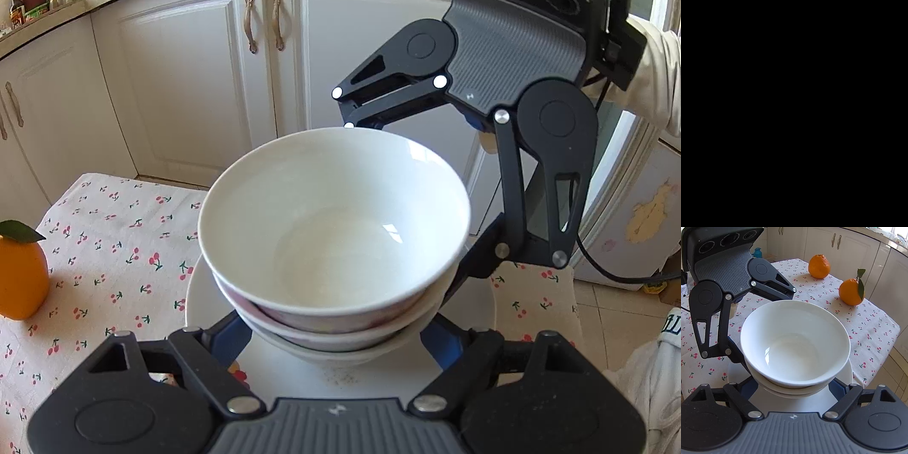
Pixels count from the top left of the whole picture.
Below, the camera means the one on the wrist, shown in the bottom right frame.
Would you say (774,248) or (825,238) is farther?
(774,248)

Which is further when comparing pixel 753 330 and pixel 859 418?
pixel 753 330

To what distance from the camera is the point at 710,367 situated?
0.208 meters

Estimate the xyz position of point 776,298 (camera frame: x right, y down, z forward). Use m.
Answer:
(-0.025, -0.061, 0.180)

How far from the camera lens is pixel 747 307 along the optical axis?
316 mm

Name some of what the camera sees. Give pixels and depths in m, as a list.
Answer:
- cherry-print tablecloth (868,325): 0.319 m

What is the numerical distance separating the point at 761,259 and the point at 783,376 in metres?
0.164

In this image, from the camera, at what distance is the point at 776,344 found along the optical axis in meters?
0.153

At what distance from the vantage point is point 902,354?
826 millimetres

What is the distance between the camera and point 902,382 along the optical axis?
783 mm

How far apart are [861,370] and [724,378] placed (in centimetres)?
26.4

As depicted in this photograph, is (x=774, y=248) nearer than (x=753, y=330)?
No

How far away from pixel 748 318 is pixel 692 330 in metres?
0.254

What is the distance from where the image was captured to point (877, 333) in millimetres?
308

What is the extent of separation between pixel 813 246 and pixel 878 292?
2.567 ft

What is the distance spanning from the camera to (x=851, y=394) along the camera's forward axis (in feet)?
0.248

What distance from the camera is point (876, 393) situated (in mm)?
71

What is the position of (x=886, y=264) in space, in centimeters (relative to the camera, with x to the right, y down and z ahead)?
(65.2, -55.3, 63.1)
